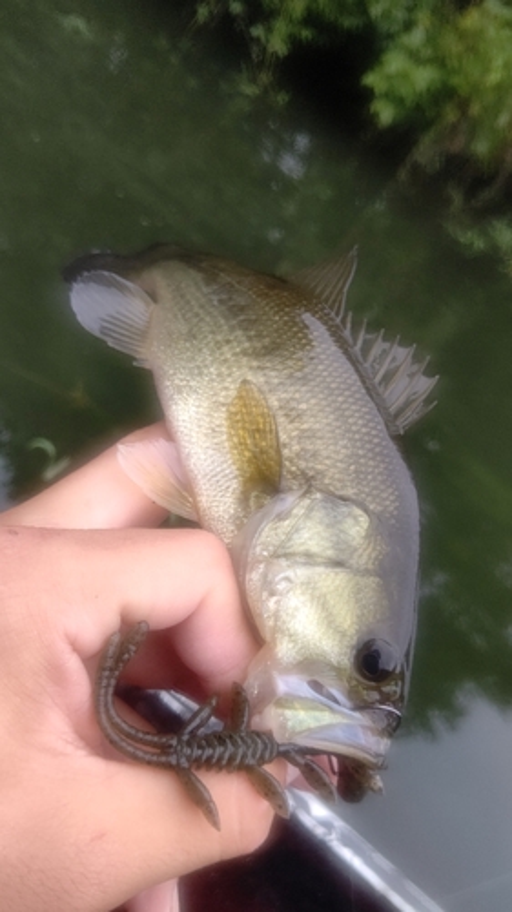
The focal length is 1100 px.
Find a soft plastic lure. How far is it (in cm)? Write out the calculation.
Location: (201, 741)
Edges: (97, 684), (334, 799)
Span in pixels = √((334 - 97)² + (799 - 684)²) = 263 px
Actual span ≈ 5.2 cm
Depth = focal length × actual span / span in pixels = 1100 × 5.2 / 263 = 21.7 cm
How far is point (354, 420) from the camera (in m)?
0.317
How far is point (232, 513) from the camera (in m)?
0.312
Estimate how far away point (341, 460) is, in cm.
30.9
